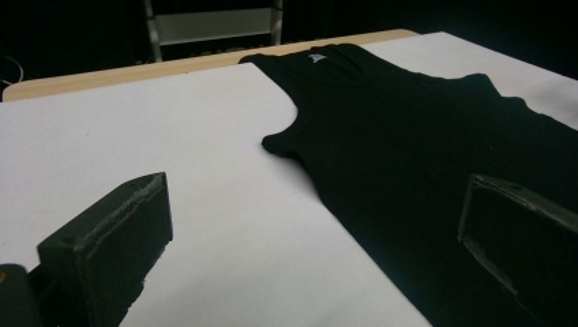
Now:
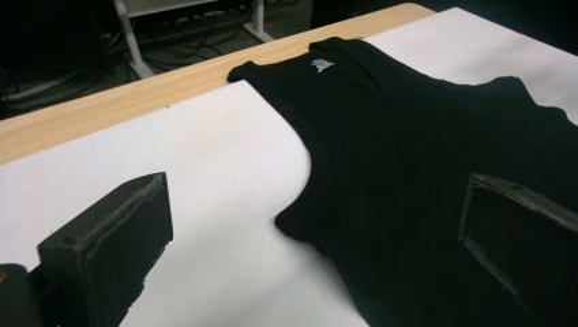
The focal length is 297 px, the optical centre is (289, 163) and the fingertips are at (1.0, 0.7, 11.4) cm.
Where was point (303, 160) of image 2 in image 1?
[292, 111]
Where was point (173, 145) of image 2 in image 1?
[187, 94]
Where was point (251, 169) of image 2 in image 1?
[248, 113]
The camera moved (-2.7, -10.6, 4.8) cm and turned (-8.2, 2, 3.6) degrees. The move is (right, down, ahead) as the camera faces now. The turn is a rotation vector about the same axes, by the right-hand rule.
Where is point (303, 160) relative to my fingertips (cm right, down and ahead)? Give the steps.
Same point in image 1: (292, 111)
Lens distortion: small
Without the rotation = (292, 111) rotated by (8.2, -2, -3.6) degrees = (277, 66)
Shift in y = 66 - 160 = -94 px
Pixels from centre = 66 - 163 = -97 px
Depth = (focal length × move down - pixels from centre × move ahead) / shift = (297 × (-10.6) - (-97) × 4.8) / (-94) = (-3148.2 - (-465.6)) / (-94) = -2682.6 / (-94) = 28.5 cm
Right of the camera = (x - centre x) × depth / focal length = (303 - 289) × 28.5 / 297 = 1.3 cm
Down from the camera = (y - centre y) × depth / focal length = (160 - 163) × 28.5 / 297 = -0.3 cm
From the fingertips = (right, down, depth) - fingertips = (1.3, -0.3, 28.5) - (1.0, 0.7, 11.4) = (0.3, -1.0, 17.1) cm
If I closed now, would that point be between the fingertips? no
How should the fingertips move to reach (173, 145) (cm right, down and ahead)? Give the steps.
Same point in image 1: (187, 94)
Lens distortion: small
Without the rotation = (187, 94) rotated by (8.2, -2, -3.6) degrees = (165, 54)
Shift in y = 54 - 145 = -91 px
Pixels from centre = 54 - 163 = -109 px
Depth = (focal length × move down - pixels from centre × move ahead) / shift = (297 × (-10.6) - (-109) × 4.8) / (-91) = (-3148.2 - (-523.2)) / (-91) = -2625 / (-91) = 28.8 cm
Right of the camera = (x - centre x) × depth / focal length = (173 - 289) × 28.8 / 297 = -11.2 cm
Down from the camera = (y - centre y) × depth / focal length = (145 - 163) × 28.8 / 297 = -1.7 cm
From the fingertips = (right, down, depth) - fingertips = (-11.2, -1.7, 28.8) - (1.0, 0.7, 11.4) = (-12.2, -2.4, 17.4) cm
If I closed now, would that point be between the fingertips? no
